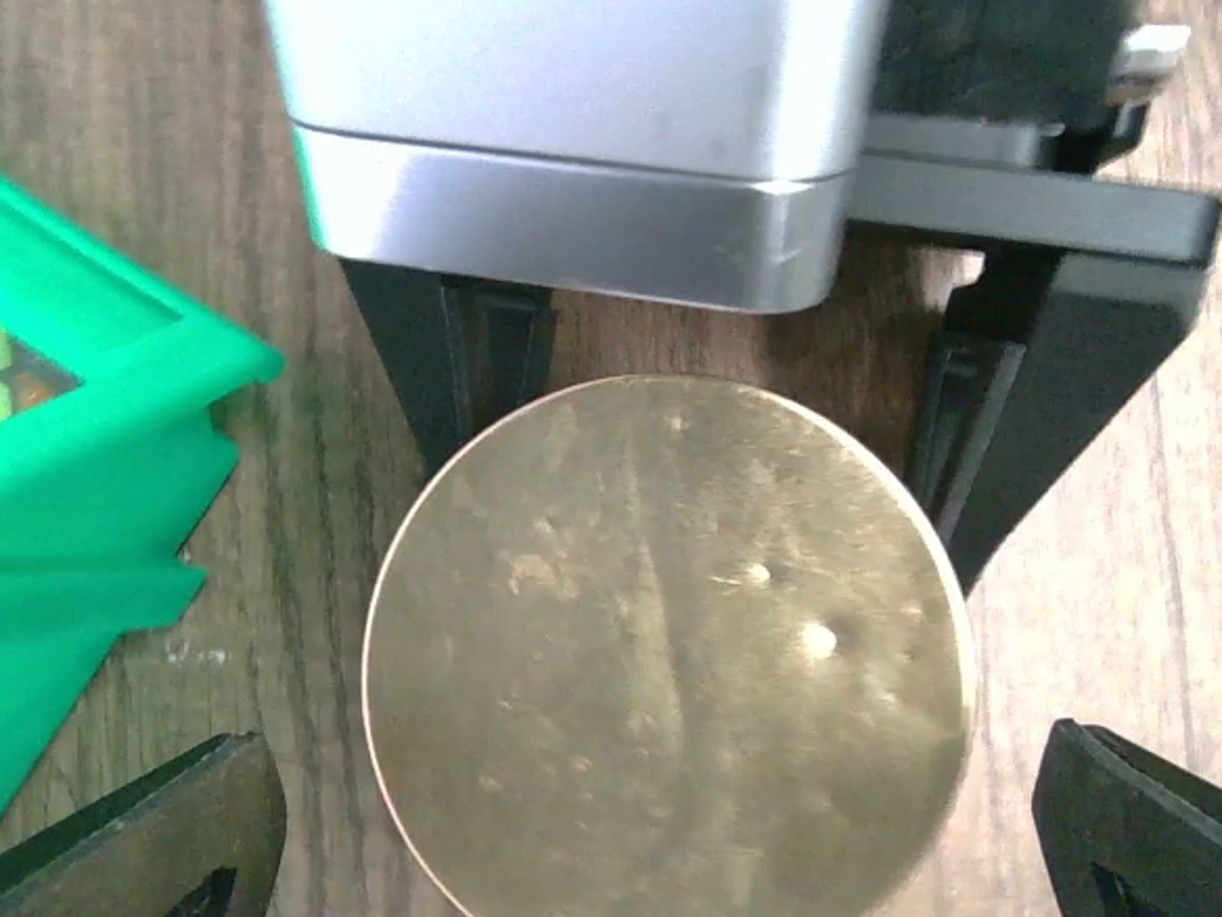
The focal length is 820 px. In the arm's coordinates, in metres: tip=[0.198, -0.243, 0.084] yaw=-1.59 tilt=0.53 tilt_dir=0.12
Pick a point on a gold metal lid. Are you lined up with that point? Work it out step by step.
Gold metal lid: pixel (672, 683)
Where the gripper would land: (669, 752)
Gap right in the picture: about 0.001 m
Gap up in the picture: about 0.009 m
Picture right, in the arm's axes = (cos(yaw), sin(yaw)) = (cos(-1.59), sin(-1.59)) = (-0.019, -1.000)
Picture up, in the arm's axes = (-sin(yaw), cos(yaw)) = (1.000, -0.019)
Move = gap right * picture right + gap up * picture up = 0.001 * (-0.019, -1.000) + 0.009 * (1.000, -0.019) = (0.009, -0.001) m
New position = tip + move = (0.198, -0.243) + (0.009, -0.001) = (0.207, -0.244) m
Length of the move = sqrt(0.009^2 + (-0.001)^2) = 0.009 m
Lined up (within 0.02 m)? 0.009 < 0.02, so yes
